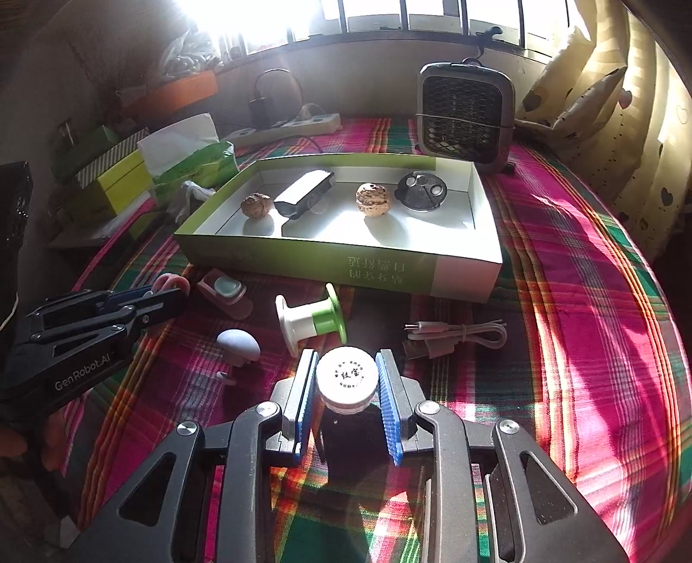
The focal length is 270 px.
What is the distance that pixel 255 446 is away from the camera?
6.1 centimetres

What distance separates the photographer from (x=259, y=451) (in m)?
0.06

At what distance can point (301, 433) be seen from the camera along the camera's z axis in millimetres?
72

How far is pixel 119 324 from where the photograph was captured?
0.320ft

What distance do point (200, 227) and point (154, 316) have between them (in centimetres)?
11.6

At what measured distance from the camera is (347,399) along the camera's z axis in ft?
0.32

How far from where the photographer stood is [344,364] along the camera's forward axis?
0.11m

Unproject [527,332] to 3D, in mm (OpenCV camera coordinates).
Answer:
(111, 25, 132)

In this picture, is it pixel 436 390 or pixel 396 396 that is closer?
pixel 396 396

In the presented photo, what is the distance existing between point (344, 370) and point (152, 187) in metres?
0.38

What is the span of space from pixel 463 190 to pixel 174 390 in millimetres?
296

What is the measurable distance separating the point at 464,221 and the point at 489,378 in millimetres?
136

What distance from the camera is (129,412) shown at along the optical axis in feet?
0.41

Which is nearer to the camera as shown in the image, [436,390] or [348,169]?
[436,390]

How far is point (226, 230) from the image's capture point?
238 mm

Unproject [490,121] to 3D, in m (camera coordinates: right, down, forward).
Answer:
(0.156, -0.180, 0.209)

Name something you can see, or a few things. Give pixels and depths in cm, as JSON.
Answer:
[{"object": "white-capped jar", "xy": [346, 376], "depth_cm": 10.5}]

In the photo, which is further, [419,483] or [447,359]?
[447,359]
